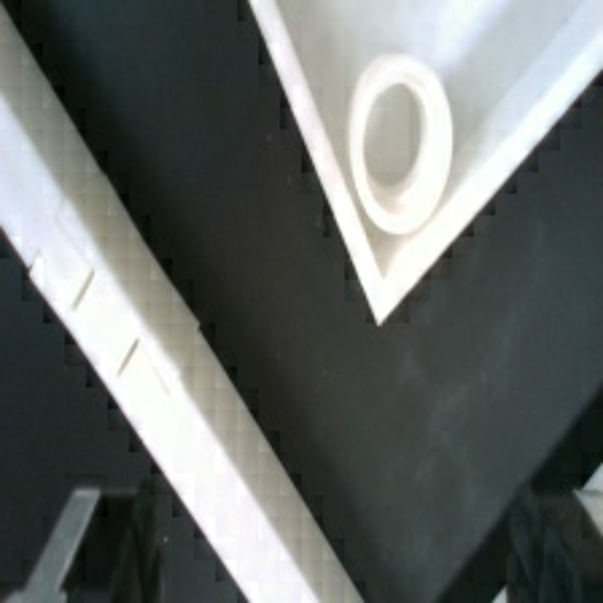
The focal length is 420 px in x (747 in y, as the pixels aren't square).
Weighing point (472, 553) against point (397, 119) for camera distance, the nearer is point (397, 119).
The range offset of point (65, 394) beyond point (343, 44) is 2.5 centimetres.
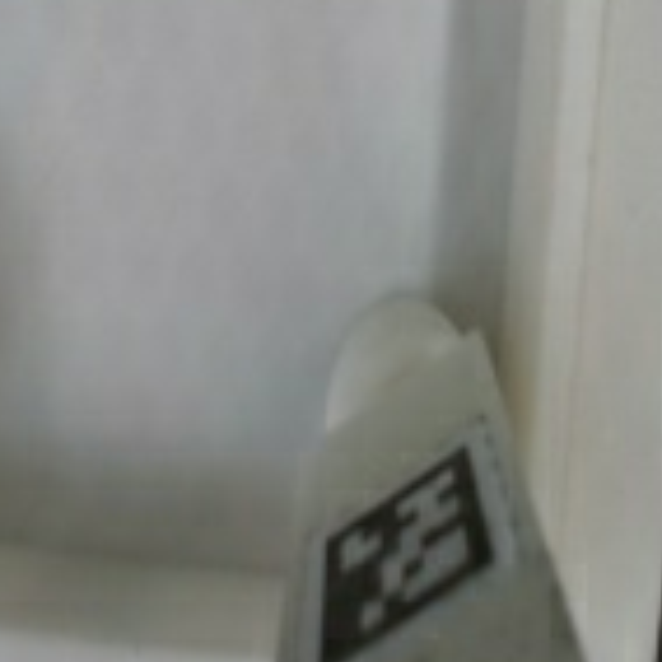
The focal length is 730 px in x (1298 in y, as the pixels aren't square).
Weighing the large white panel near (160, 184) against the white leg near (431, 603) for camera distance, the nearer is the white leg.
